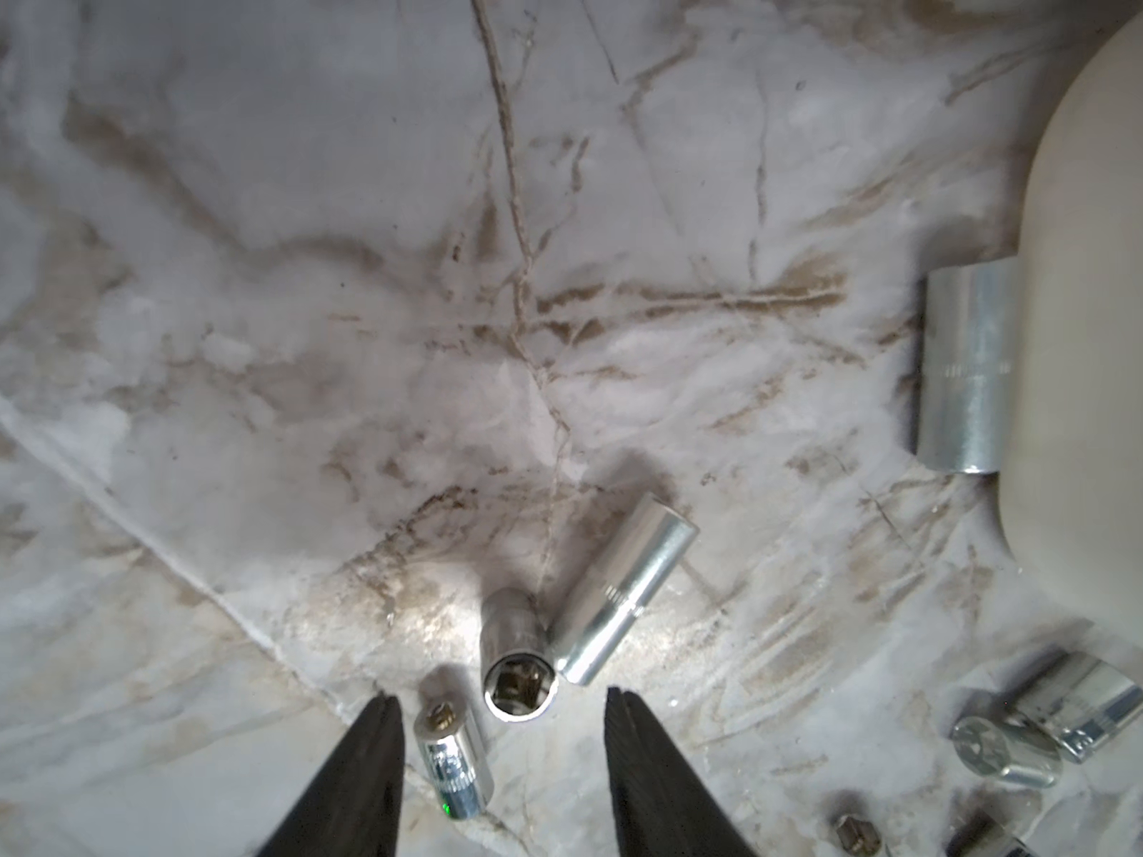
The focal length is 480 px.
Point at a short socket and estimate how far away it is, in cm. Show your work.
Location: (517, 668)
Edge pixels: (512, 588), (523, 721)
Size in the image = sqrt((523 - 512)^2 + (721 - 588)^2) = 133 px
Physical size: about 3.1 cm
Depth = focal length * physical size / size in the image = 480 * 3.1 / 133 = 11.2 cm
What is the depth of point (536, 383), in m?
0.120
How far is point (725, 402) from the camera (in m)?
0.125
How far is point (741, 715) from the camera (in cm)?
14.4
